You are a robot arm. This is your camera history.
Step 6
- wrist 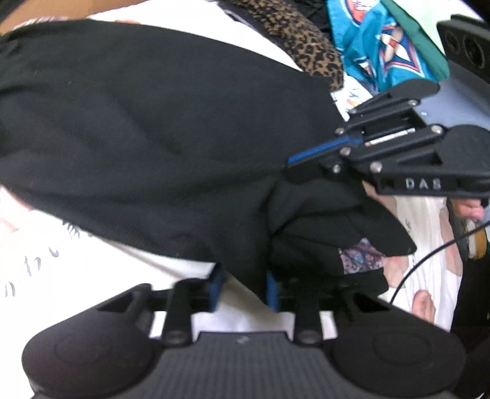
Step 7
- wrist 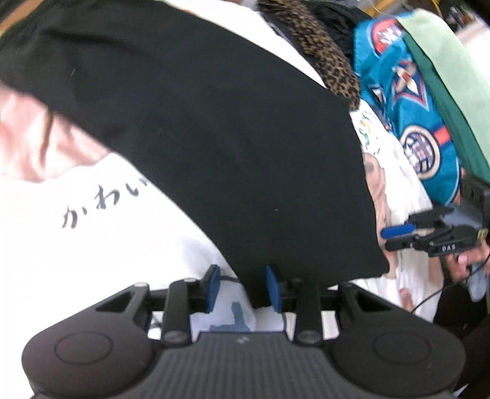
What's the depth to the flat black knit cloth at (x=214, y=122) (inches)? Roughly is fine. approximately 8 in
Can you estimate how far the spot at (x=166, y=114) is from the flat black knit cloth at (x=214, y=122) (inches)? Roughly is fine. approximately 2 in
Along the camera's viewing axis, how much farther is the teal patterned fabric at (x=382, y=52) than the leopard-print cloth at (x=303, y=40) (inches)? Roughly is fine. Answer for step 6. approximately 4 in
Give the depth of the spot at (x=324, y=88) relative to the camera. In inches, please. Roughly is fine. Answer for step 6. approximately 13 in
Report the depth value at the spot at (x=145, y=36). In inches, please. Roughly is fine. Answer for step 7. approximately 8 in
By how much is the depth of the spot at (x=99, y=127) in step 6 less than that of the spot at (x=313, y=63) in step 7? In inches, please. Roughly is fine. 10 in
